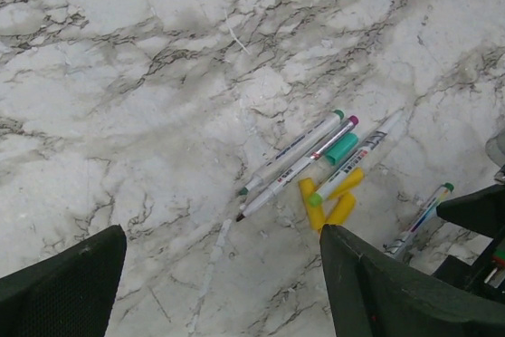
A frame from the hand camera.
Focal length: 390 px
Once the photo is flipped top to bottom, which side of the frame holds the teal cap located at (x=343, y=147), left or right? right
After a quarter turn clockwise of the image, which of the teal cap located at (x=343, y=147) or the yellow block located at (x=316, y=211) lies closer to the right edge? the teal cap
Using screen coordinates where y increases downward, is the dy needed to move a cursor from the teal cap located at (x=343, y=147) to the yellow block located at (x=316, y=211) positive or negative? positive
